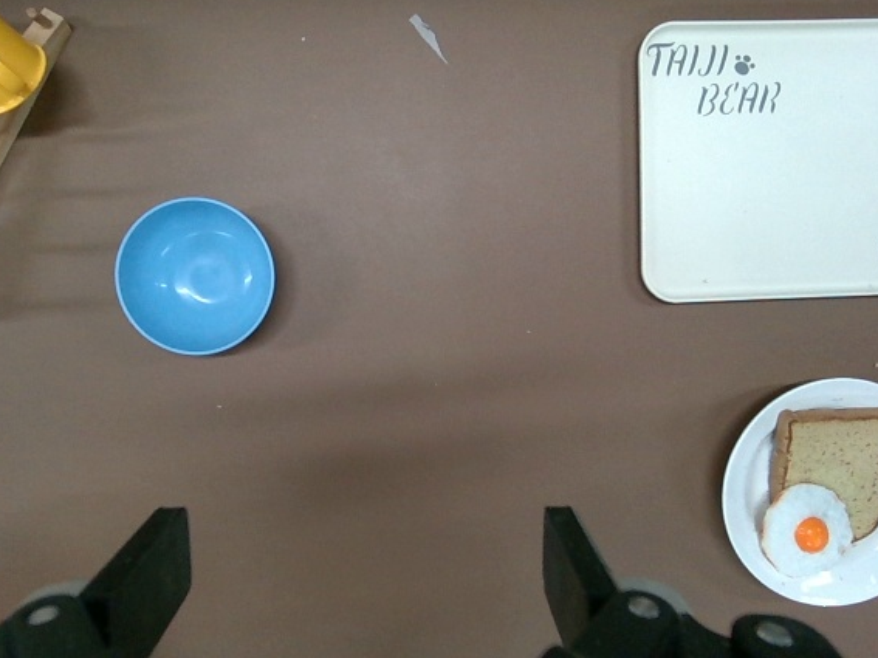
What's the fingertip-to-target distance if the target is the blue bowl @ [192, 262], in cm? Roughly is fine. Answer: 43
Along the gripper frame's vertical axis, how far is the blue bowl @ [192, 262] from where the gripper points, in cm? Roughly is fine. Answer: up by 6
